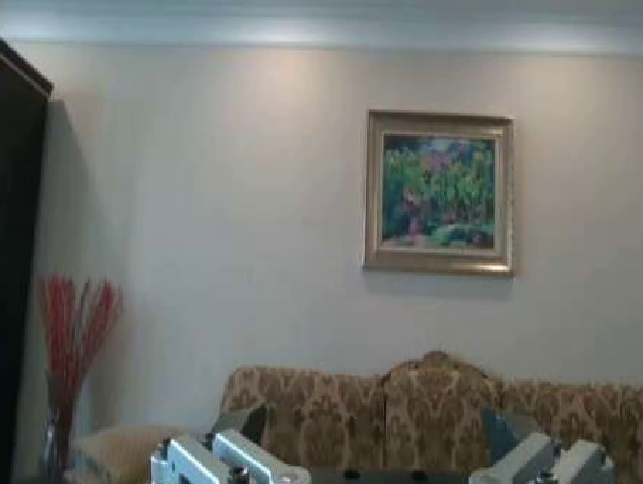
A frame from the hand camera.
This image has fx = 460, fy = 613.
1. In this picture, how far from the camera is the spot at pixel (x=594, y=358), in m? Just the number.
2.217
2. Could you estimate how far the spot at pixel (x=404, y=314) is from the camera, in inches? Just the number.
92.3
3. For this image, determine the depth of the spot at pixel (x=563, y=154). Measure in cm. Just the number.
240.4
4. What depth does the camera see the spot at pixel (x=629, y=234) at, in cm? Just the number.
229.8
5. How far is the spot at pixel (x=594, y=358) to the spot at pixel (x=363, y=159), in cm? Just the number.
141.3
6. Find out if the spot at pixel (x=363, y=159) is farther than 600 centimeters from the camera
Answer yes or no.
No.
